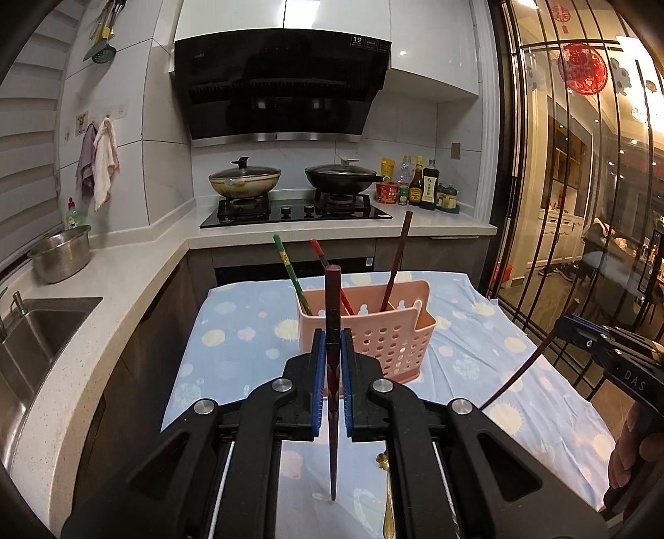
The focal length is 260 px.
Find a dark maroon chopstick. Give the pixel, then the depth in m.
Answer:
(333,290), 0.099 m

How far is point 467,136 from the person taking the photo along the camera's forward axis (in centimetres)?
111.4

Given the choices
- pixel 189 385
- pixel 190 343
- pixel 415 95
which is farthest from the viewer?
pixel 415 95

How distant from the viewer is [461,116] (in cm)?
111.6

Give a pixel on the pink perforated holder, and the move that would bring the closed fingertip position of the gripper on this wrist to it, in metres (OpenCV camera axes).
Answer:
(385,344), offset (0.066, 0.058, 0.173)

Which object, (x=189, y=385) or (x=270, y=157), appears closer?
(x=189, y=385)

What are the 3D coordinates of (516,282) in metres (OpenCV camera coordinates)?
(1.926, 0.145, 2.183)

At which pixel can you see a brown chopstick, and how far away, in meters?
(398, 257), 0.328 meters

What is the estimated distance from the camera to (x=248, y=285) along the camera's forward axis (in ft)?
1.959

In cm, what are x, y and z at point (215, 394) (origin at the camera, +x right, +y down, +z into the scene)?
(-16.9, 18.2, 30.9)

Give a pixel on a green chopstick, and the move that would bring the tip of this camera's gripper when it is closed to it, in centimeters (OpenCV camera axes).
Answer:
(290, 272), offset (-5.0, -3.1, 16.8)

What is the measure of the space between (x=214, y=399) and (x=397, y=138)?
1528 mm

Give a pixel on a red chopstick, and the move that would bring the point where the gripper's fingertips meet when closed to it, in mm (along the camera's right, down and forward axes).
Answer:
[321,257], offset (-13, -49, 184)

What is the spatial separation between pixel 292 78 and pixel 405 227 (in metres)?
0.920

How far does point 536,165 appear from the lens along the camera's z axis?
1.623 metres

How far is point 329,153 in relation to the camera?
130.5 cm

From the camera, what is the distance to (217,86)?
0.775 meters

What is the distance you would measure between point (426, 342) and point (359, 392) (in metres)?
0.302

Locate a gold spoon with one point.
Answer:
[388,501]

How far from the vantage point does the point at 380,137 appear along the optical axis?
4.357ft

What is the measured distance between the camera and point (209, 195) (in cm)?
124.7

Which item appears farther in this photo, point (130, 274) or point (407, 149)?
point (407, 149)

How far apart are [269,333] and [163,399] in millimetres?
356
